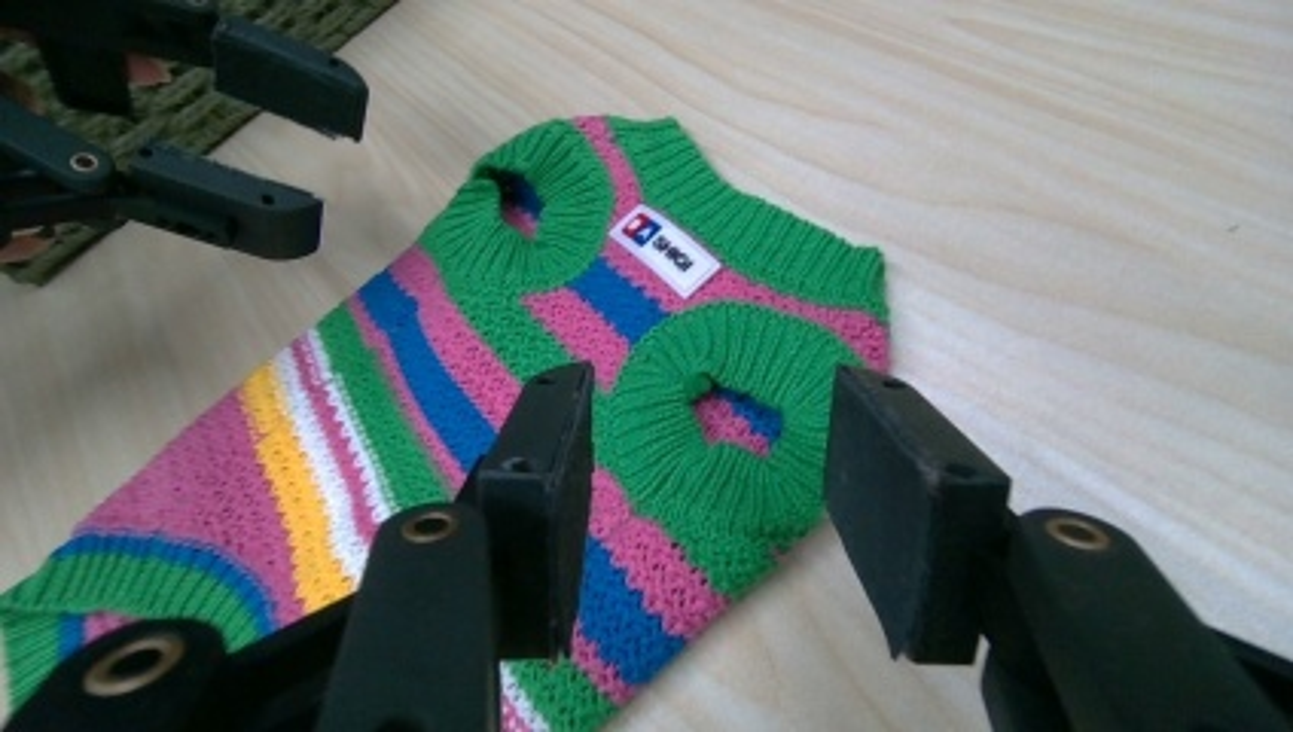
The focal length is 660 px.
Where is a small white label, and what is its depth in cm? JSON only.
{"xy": [666, 251], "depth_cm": 18.6}
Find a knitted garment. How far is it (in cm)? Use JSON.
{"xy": [526, 288], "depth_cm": 19.8}
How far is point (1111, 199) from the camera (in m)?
0.163
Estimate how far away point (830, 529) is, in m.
0.149
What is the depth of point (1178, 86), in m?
0.171
